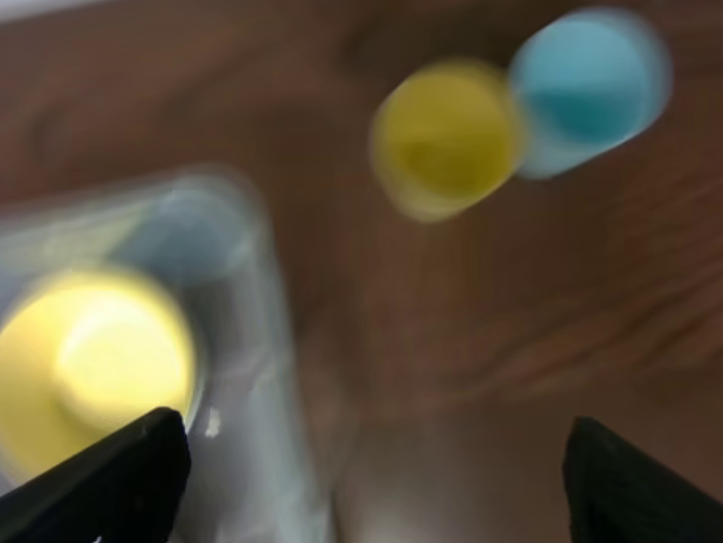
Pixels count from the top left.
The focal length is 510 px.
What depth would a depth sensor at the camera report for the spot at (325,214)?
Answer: 0.358 m
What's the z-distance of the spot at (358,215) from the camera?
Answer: 0.356 m
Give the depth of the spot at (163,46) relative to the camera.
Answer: 0.376 m
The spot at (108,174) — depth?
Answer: 0.369 m
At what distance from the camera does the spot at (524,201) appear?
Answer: 0.351 m
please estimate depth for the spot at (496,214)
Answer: 0.351 m
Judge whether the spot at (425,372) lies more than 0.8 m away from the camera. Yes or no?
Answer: No
